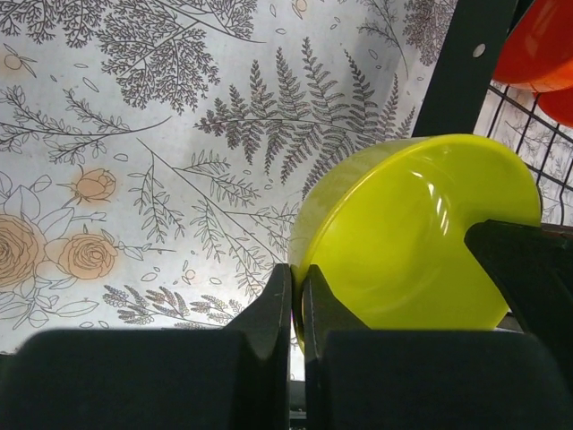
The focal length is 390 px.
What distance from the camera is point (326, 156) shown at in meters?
0.26

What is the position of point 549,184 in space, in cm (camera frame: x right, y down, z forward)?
(23.7, -2.8, 33.2)

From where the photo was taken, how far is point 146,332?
0.113 ft

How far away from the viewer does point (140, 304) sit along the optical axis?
9.12 inches

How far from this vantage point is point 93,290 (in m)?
0.22

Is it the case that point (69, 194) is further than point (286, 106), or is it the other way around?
point (286, 106)

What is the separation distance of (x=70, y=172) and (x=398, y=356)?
0.22 m

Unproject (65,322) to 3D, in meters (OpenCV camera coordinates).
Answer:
(-0.122, 0.060, 0.219)

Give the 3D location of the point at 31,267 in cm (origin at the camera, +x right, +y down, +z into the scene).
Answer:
(-13.4, 2.8, 20.8)

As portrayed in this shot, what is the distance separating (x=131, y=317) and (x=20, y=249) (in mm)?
68

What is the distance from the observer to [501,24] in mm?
207

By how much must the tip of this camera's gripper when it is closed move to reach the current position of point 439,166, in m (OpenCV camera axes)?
(0.061, -0.042, 0.015)

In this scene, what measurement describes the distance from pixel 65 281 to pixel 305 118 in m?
0.17

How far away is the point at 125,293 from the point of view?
228 mm

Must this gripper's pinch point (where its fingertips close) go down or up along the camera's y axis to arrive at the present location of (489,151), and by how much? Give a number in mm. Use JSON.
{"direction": "up", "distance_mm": 44}

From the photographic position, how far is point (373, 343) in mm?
33

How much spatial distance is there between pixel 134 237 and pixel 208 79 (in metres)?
0.10

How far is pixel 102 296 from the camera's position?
223mm

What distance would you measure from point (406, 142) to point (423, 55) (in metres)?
0.18

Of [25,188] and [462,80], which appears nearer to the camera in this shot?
[25,188]

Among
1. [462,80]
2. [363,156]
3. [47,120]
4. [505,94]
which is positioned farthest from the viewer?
[505,94]

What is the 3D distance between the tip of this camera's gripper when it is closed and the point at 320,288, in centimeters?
3.8

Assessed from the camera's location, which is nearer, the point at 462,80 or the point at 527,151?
the point at 462,80

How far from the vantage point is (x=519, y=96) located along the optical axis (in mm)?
289

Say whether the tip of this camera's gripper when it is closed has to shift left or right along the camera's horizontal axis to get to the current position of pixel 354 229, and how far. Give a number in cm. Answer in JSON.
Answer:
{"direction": "right", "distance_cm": 2.5}

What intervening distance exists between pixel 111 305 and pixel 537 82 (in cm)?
28.7

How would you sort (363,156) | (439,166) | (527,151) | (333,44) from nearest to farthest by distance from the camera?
(363,156), (439,166), (333,44), (527,151)
